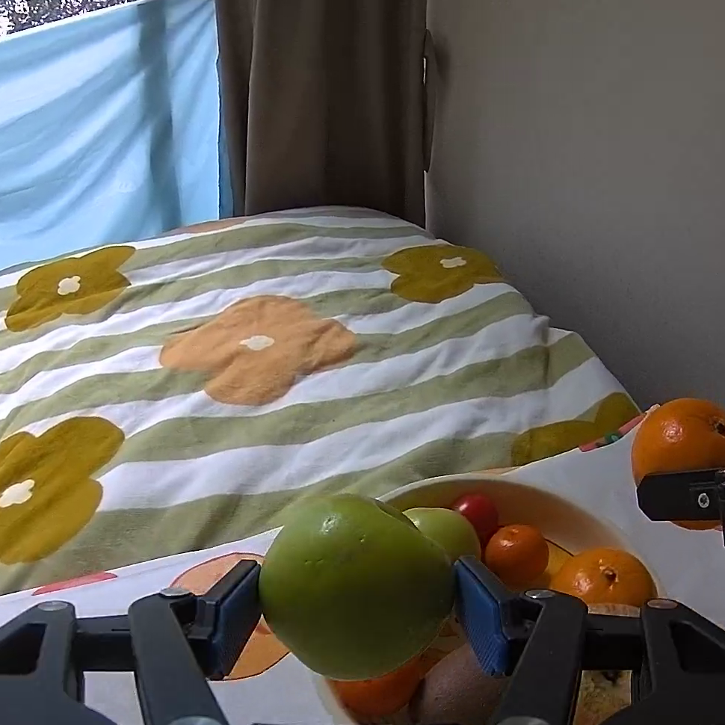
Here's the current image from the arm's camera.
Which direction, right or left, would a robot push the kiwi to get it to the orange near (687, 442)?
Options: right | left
right
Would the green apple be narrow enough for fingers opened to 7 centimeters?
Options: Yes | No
Yes
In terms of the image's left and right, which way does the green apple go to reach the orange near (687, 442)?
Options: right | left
right
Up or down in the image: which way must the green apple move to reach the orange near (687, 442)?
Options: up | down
up
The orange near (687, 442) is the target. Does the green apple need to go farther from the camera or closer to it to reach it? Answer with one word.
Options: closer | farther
farther
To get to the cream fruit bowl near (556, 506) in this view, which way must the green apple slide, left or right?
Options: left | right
right
